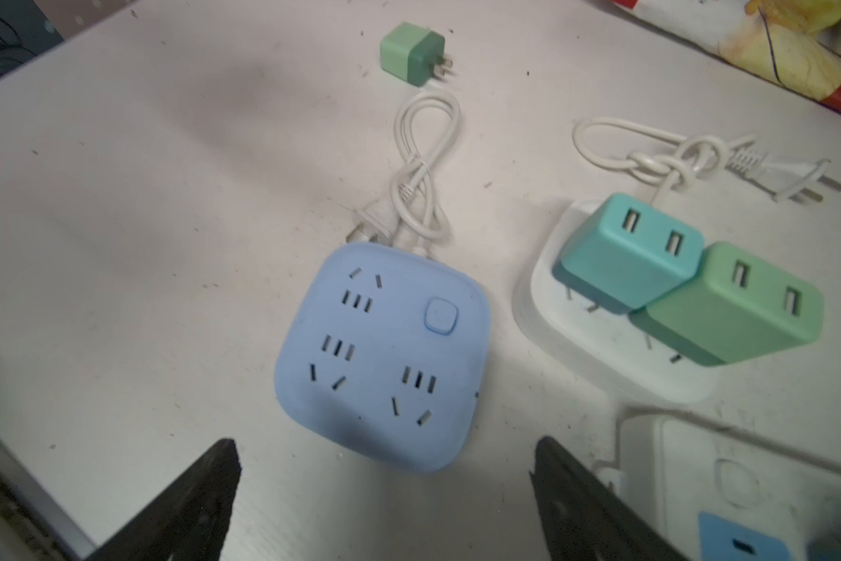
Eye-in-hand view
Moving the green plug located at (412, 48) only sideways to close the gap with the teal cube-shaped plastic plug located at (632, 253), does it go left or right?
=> right
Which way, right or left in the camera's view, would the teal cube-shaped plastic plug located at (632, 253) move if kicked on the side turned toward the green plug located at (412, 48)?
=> right
